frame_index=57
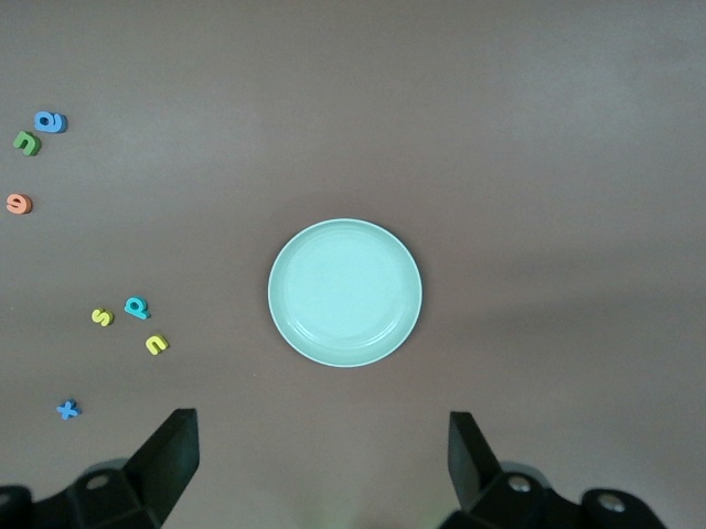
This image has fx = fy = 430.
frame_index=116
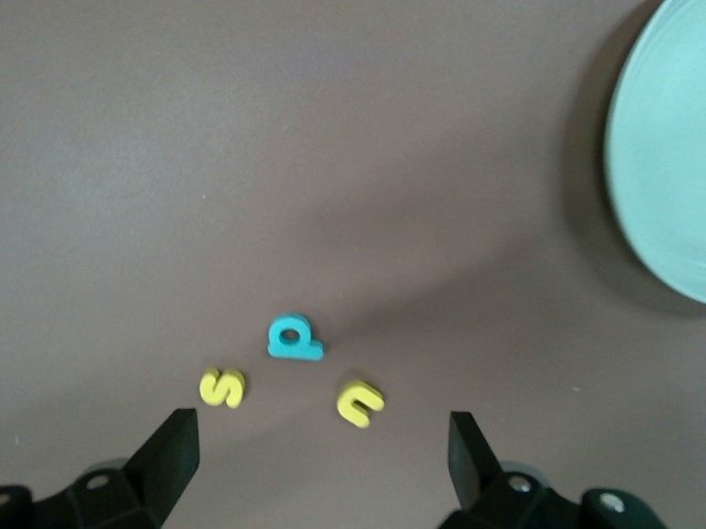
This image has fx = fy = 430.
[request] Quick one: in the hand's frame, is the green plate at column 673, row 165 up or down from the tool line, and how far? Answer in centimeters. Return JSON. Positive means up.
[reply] {"up_cm": 11}
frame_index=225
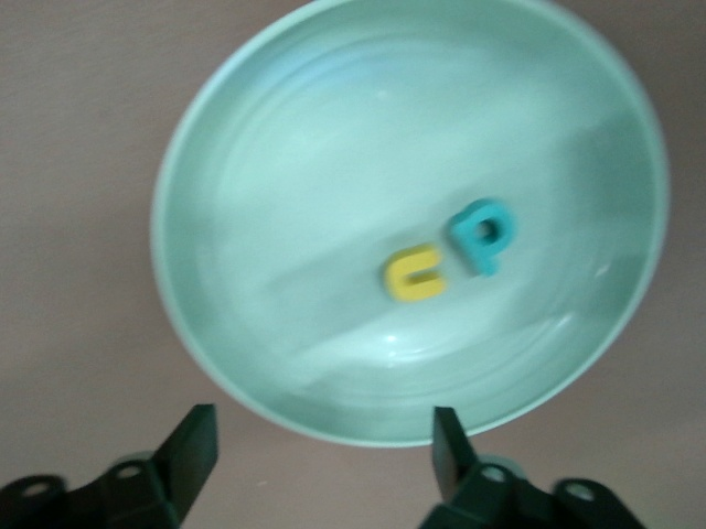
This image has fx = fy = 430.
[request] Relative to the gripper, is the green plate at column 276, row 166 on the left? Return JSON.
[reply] {"value": true}
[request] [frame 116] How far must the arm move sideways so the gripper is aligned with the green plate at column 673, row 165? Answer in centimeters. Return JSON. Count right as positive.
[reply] {"right_cm": 19}
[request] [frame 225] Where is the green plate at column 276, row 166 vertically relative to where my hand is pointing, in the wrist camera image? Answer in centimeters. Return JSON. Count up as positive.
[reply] {"up_cm": 10}
